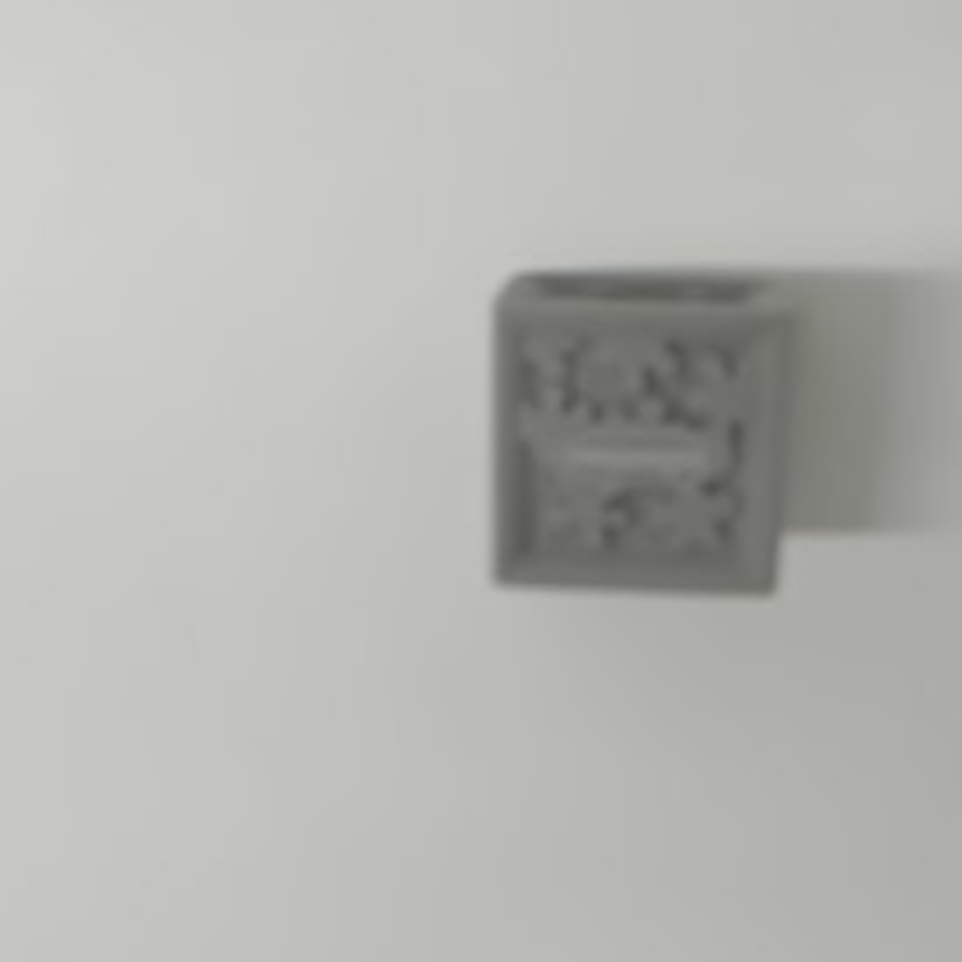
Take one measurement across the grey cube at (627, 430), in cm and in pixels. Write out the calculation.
Actual size ≈ 5.3 cm
Endpoints: (497, 425), (784, 436)
Size in pixels = √((784 − 497)² + (436 − 425)²) = 287 px
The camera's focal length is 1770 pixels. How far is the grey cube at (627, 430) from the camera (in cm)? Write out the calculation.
Depth = focal length × actual size ÷ size in pixels = 1770 × 5.3 ÷ 287 = 32.7 cm
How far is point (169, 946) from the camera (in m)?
0.412
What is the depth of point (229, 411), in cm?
37.7
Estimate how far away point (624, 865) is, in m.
0.406
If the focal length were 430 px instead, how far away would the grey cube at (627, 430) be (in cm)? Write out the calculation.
Depth = focal length × actual size ÷ size in pixels = 430 × 5.3 ÷ 287 = 7.9 cm
